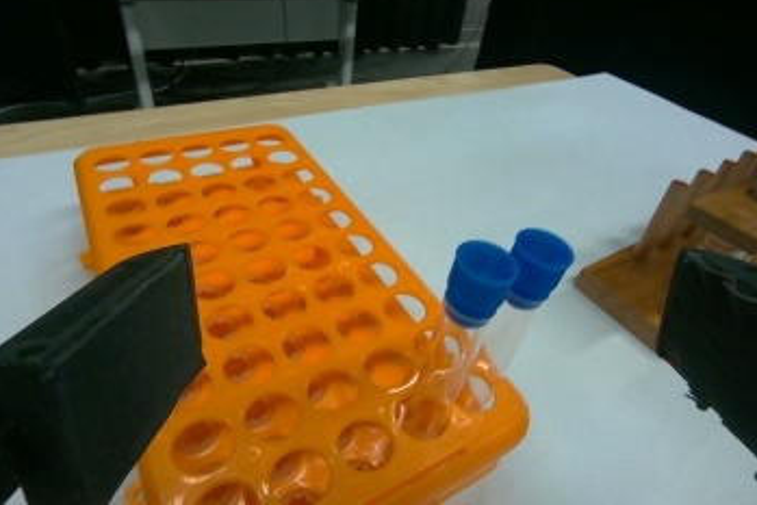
Camera-to-blue cap at (484, 269) range?
a) 0.03 m
b) 0.12 m
c) 0.02 m
d) 0.06 m
b) 0.12 m
Estimate, in the real 3D scene, the distance from the orange rack at (283, 434) to the blue cap at (484, 269).
a) 0.04 m
b) 0.09 m
b) 0.09 m
What's the real length of the blue cap at (484, 269), longest dimension?
a) 0.01 m
b) 0.02 m
b) 0.02 m
